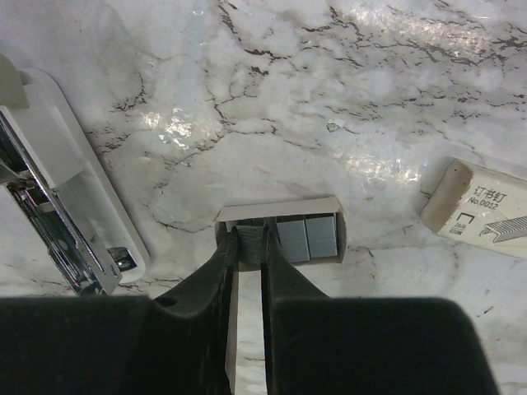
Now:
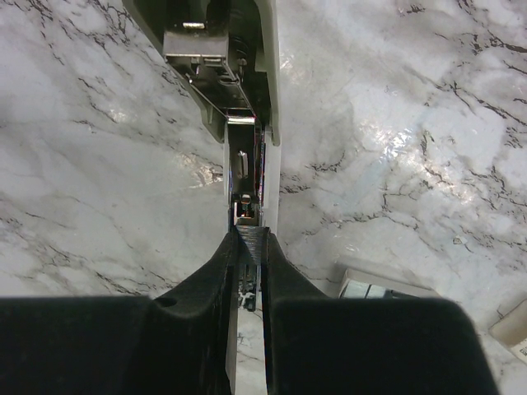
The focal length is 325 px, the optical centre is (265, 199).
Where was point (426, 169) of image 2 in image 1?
[247, 52]
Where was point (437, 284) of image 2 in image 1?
[334, 186]
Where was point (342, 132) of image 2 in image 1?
[123, 49]
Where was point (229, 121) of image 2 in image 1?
out of view
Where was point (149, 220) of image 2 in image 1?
[5, 233]
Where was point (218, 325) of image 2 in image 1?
on the gripper
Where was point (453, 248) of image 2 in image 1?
[331, 137]
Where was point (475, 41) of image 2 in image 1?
out of view
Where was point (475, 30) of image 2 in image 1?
out of view
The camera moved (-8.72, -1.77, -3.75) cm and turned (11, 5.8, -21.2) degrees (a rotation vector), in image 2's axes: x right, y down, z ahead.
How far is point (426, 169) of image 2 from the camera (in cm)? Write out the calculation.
Match in image 1: (247, 52)
Lens distortion: small
With the camera's turn undone = (247, 52) rotated by (-11, -5.8, 21.2) degrees = (257, 118)
Disparity in x = 257 - 426 = -169 px
Pixels from centre = 257 - 265 = -8 px
Depth = (focal length * move right - pixels from centre * move ahead) / disparity = (325 * (-8.72) - (-8) * (-3.75)) / (-169) = (-2834 - 30) / (-169) = -2864 / (-169) = 16.9 cm
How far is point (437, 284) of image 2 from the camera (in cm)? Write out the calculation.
Match in image 1: (334, 186)
Lens distortion: small
With the camera's turn undone = (334, 186) rotated by (-11, -5.8, 21.2) degrees = (290, 267)
Disparity in x = 290 - 437 = -147 px
Pixels from centre = 290 - 265 = 25 px
Depth = (focal length * move right - pixels from centre * move ahead) / disparity = (325 * (-8.72) - 25 * (-3.75)) / (-147) = (-2834 - (-93.75)) / (-147) = -2740.25 / (-147) = 18.6 cm
